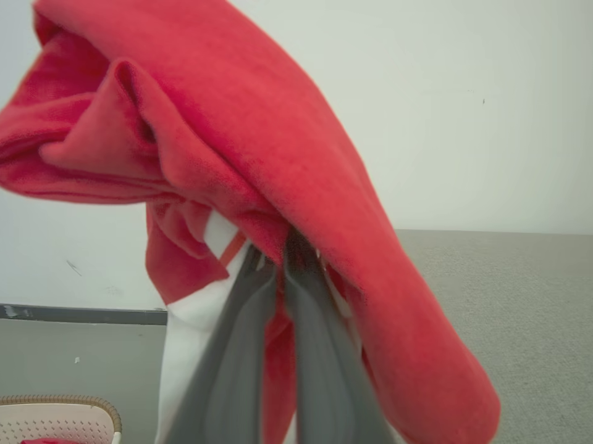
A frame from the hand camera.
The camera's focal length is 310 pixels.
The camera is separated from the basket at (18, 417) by 41.0 centimetres.
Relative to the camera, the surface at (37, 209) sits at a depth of 58.2 centimetres.
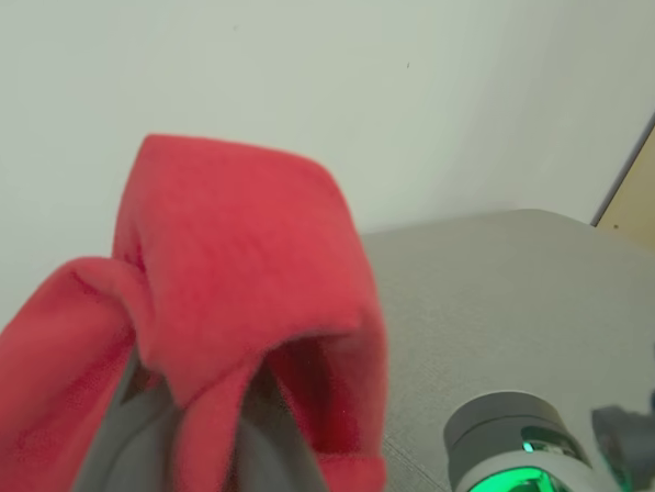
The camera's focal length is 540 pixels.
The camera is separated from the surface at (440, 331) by 62.1 centimetres.
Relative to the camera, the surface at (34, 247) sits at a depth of 51.9 centimetres.
